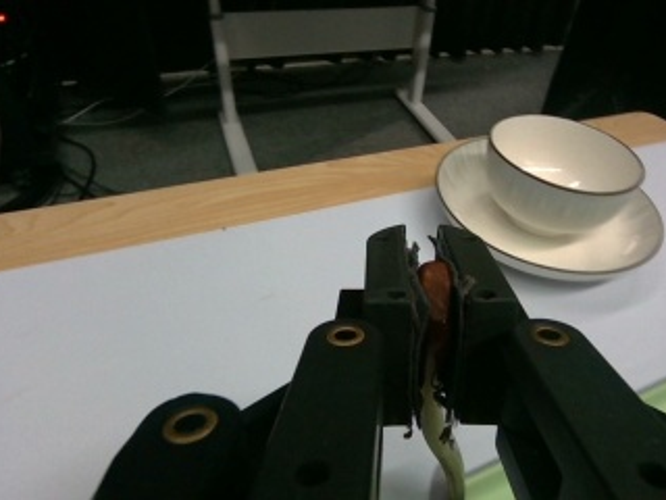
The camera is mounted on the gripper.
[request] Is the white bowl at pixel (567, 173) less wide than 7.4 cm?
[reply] no
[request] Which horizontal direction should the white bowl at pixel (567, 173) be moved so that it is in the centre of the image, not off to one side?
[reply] left
